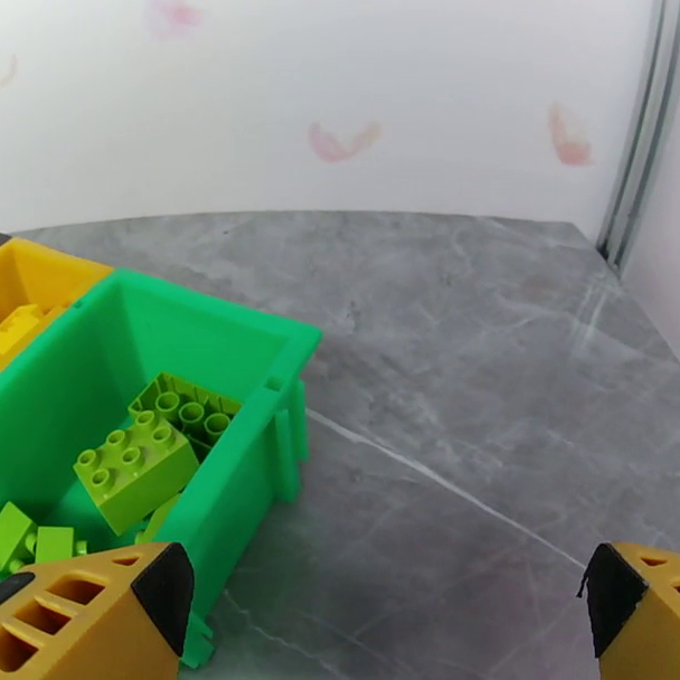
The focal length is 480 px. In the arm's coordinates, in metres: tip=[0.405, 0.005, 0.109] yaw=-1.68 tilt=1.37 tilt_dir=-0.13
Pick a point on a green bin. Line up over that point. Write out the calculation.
Green bin: pixel (245, 503)
Going straight down, the gripper lands at: (368, 666)
Error right in the image ≈ -0.050 m
Error up in the image ≈ 0.054 m
Image right, in the arm's axes = (cos(yaw), sin(yaw)) = (cos(-1.68), sin(-1.68)) = (-0.109, -0.994)
Image up, in the arm's axes = (-sin(yaw), cos(yaw)) = (0.994, -0.109)
Move = error right * image right + error up * image up = -0.050 * (-0.109, -0.994) + 0.054 * (0.994, -0.109) = (0.059, 0.044) m
Target = tip + move = (0.405, 0.005) + (0.059, 0.044) = (0.464, 0.049) m
Distance to move = sqrt(0.059^2 + 0.044^2) = 0.074 m
Lined up before moving (within 0.02 m)? 0.074 >= 0.02, so no
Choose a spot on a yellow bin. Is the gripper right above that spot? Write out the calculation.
Yellow bin: pixel (38, 274)
Going straight down, the gripper lands at: (368, 666)
Error right in the image ≈ -0.214 m
Error up in the image ≈ 0.165 m
Image right, in the arm's axes = (cos(yaw), sin(yaw)) = (cos(-1.68), sin(-1.68)) = (-0.109, -0.994)
Image up, in the arm's axes = (-sin(yaw), cos(yaw)) = (0.994, -0.109)
Move = error right * image right + error up * image up = -0.214 * (-0.109, -0.994) + 0.165 * (0.994, -0.109) = (0.187, 0.195) m
Target = tip + move = (0.405, 0.005) + (0.187, 0.195) = (0.592, 0.200) m
Distance to move = sqrt(0.187^2 + 0.195^2) = 0.270 m
Lined up (within 0.02 m)? 0.270 >= 0.02, so no
